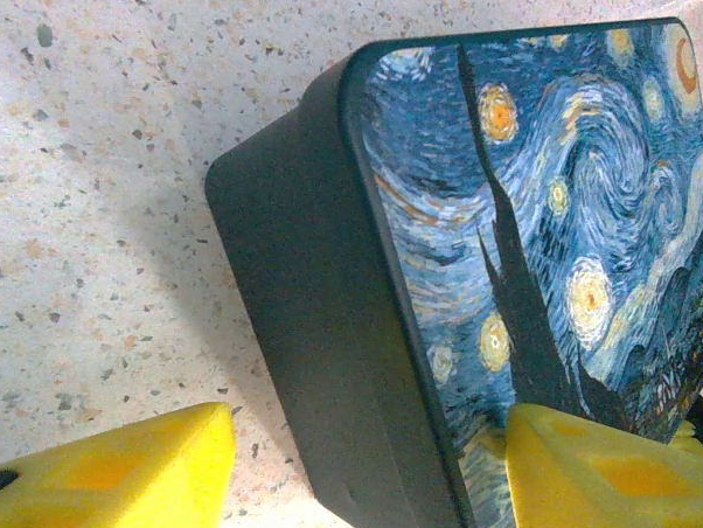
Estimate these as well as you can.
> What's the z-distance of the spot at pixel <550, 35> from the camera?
~105 millimetres
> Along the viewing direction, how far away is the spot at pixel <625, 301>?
~122 millimetres
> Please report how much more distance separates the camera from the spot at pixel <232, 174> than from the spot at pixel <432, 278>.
~30 millimetres
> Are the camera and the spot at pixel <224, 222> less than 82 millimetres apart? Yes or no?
no
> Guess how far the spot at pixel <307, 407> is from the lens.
~123 millimetres
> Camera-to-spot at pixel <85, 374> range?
~114 millimetres
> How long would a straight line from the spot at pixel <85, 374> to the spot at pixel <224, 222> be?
~51 millimetres
